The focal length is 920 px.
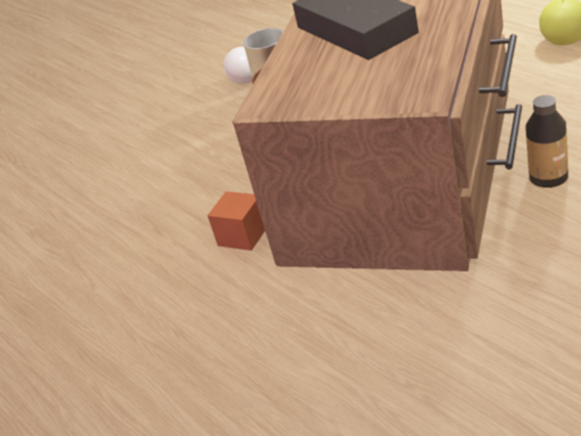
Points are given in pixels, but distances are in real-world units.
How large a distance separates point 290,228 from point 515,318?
12.23 inches

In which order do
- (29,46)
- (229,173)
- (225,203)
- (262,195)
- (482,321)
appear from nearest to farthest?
(482,321) → (262,195) → (225,203) → (229,173) → (29,46)

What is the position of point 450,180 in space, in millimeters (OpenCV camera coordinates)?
(190, -45, 1094)

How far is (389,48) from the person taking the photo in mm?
1190

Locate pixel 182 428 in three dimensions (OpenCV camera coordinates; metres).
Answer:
(-0.127, 0.245, 1.076)

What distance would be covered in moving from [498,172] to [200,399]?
1.788 feet

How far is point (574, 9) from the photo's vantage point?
4.969 ft

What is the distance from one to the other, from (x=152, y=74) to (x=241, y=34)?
0.200 meters

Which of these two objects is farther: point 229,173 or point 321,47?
point 229,173

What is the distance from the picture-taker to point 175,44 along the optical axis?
6.237 ft

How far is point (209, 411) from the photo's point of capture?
1087 millimetres

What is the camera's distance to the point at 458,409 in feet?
3.316

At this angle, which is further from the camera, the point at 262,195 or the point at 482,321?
the point at 262,195

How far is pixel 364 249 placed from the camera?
1.204 metres

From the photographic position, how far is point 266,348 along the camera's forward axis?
1.149m

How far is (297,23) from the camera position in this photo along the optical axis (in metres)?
1.290

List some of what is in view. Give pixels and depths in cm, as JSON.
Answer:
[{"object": "ball", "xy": [237, 66], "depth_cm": 165.8}, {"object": "box", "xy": [358, 24], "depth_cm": 117.9}]

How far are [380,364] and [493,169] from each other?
0.375 m
